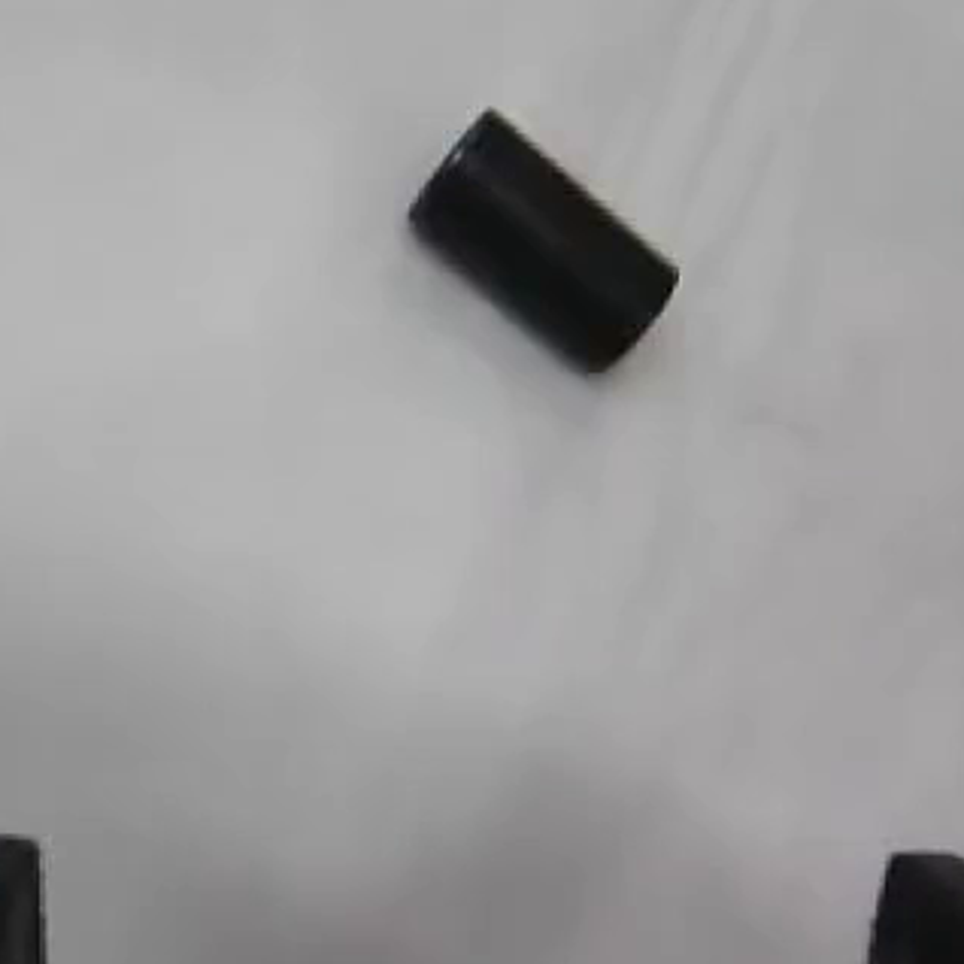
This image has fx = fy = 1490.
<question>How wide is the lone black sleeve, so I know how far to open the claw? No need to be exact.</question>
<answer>Approximately 19 millimetres</answer>
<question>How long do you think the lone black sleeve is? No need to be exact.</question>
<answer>Approximately 35 millimetres</answer>
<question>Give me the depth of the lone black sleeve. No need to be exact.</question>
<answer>Approximately 194 millimetres</answer>
